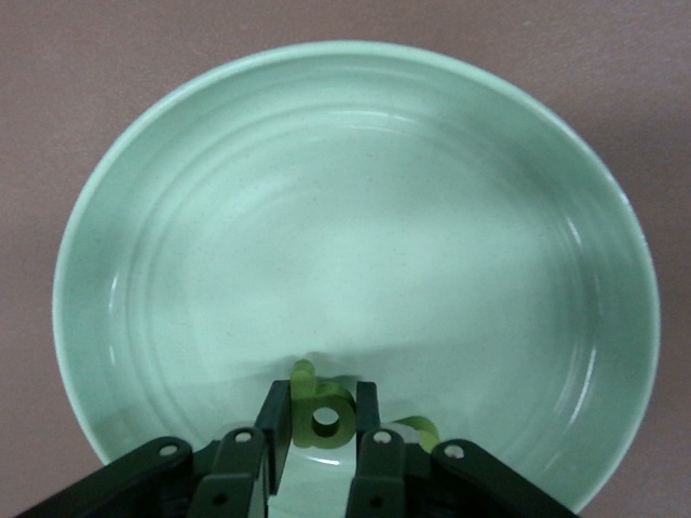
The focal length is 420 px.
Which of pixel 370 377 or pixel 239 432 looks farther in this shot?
pixel 370 377

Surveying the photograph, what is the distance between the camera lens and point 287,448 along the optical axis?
5.84 inches

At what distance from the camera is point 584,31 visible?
132 mm

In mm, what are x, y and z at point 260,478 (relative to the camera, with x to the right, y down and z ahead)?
(-22, 53, 103)

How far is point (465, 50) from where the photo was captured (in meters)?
0.136

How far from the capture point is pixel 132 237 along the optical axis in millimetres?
148

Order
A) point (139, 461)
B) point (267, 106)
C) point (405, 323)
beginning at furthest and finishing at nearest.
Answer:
point (405, 323) > point (267, 106) > point (139, 461)

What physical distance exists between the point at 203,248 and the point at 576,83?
0.460 feet

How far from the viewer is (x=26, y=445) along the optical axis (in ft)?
0.618

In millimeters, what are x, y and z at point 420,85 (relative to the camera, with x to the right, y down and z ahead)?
(21, -51, 120)

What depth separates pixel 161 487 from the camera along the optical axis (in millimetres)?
103

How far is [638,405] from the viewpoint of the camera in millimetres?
134

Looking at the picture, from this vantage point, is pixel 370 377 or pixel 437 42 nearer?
pixel 437 42

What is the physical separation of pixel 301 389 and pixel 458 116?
0.106m

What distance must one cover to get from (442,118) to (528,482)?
0.338 feet

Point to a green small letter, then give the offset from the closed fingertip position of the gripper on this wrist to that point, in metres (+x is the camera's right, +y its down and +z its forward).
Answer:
(322, 414), offset (0.000, -0.005, -0.005)

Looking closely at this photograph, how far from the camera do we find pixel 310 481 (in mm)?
179
